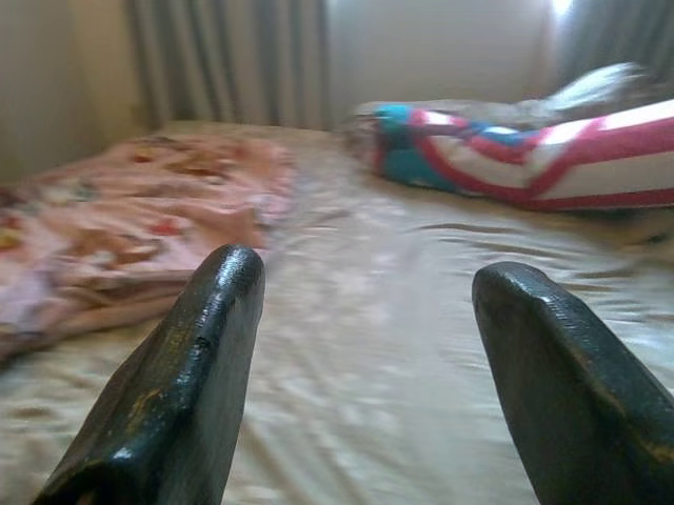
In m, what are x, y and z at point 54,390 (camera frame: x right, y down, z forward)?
(-0.355, 0.173, 0.529)

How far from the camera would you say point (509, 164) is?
0.985 m

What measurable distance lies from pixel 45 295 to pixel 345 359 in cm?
43.9

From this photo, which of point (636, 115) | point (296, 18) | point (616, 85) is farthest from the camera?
point (296, 18)

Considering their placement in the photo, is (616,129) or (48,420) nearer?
(48,420)

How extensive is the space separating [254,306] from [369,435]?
1.500ft

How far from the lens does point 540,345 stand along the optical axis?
0.072 m

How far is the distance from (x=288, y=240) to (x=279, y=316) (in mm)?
236

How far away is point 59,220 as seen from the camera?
0.858m

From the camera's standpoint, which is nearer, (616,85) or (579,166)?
(579,166)

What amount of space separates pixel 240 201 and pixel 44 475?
625 millimetres

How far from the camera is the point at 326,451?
0.478 m

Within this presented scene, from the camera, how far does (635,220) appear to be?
0.921 meters

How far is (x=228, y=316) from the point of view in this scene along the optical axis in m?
0.073

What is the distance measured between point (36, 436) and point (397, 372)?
0.437 meters

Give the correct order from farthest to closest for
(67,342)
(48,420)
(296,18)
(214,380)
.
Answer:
1. (296,18)
2. (67,342)
3. (48,420)
4. (214,380)

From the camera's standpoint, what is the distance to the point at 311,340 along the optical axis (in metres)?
0.635

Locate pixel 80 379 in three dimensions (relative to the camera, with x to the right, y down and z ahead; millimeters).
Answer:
(-333, 164, 547)

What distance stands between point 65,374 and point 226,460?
0.596 meters

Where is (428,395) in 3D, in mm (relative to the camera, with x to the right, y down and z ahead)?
(117, 186, 553)

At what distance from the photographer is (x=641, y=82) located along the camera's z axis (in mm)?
1073

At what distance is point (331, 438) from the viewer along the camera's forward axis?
49.4 centimetres

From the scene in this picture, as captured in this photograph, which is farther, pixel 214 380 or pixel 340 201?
pixel 340 201
